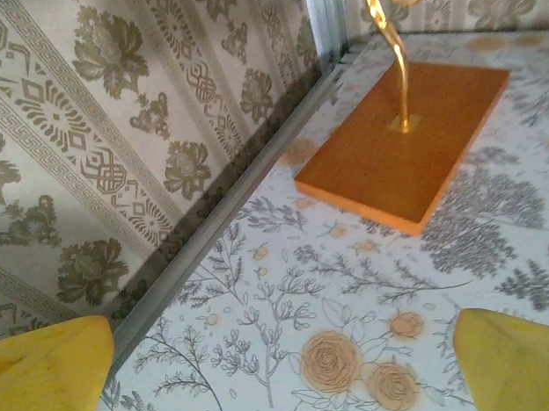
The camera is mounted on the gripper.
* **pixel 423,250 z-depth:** 255 mm.
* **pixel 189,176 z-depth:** 386 mm.
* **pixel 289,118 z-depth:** 452 mm.
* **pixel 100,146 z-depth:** 296 mm.
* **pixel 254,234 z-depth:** 314 mm.
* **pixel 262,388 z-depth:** 226 mm.
